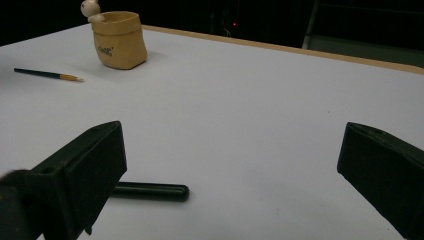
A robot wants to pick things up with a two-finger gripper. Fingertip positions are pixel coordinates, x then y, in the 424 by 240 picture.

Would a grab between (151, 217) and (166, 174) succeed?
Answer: Yes

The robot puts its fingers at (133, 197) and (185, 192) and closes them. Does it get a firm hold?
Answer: No

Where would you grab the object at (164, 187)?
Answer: [[149, 213], [160, 177]]

